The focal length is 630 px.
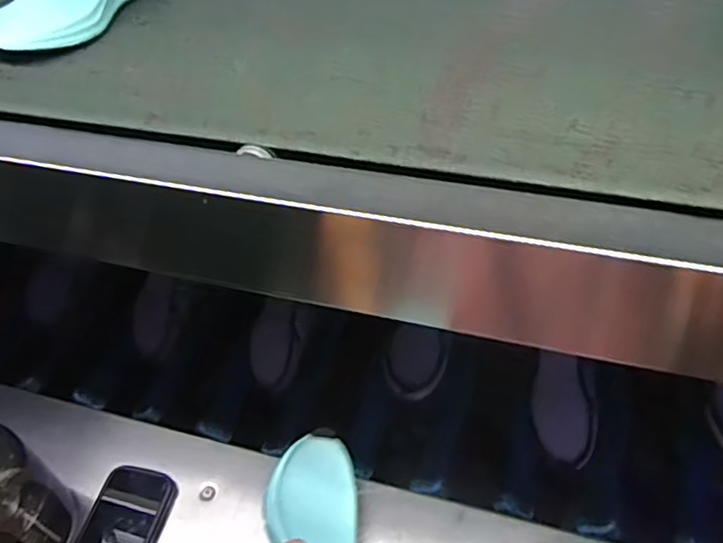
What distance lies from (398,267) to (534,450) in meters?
0.288

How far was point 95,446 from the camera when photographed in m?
0.758

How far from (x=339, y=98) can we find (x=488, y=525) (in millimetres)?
461

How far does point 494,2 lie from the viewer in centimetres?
56.0

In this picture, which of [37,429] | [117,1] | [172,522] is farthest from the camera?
[37,429]

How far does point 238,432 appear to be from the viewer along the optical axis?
0.837 metres

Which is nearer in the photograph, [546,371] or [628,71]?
[628,71]

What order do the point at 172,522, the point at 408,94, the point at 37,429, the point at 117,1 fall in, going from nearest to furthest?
1. the point at 408,94
2. the point at 117,1
3. the point at 172,522
4. the point at 37,429

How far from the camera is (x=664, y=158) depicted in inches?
15.91

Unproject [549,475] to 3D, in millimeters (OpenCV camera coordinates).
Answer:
(234, 254, 773)

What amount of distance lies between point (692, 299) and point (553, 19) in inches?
12.09

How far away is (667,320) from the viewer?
0.663 metres

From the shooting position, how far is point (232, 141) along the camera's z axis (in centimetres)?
44.6

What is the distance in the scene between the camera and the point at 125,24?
58.3cm

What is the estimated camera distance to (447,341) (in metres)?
0.795

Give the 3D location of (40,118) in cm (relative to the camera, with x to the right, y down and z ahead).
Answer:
(-24.4, -11.6, 47.8)

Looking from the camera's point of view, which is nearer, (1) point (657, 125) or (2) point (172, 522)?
(1) point (657, 125)

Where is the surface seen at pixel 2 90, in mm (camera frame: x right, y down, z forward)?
(-291, -147, 511)

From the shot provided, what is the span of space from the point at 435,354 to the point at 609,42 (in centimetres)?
41.9

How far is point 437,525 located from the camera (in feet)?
2.154

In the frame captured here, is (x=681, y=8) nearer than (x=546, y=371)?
Yes

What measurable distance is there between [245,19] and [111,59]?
12.2cm

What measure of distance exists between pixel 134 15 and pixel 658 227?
0.499 metres
